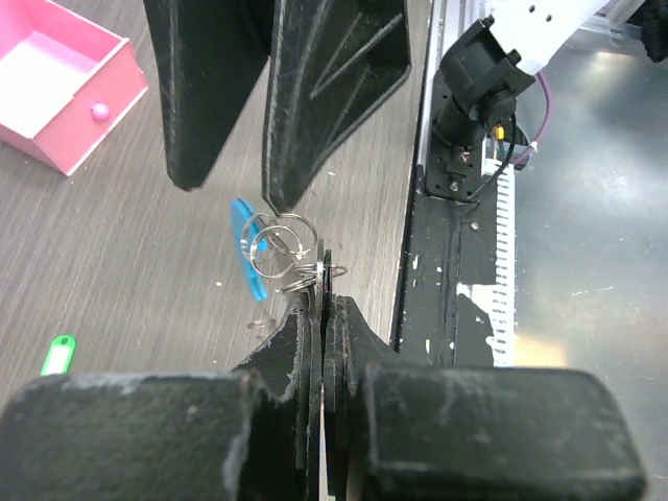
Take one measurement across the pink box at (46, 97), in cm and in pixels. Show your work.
Real size ≈ 15.8 cm
Edge pixels: (21, 149), (85, 20)
Size in pixels = √((85 - 21)² + (149 - 20)²) = 144 px
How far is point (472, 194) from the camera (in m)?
0.50
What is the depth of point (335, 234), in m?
0.47
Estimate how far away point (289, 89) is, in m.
0.12
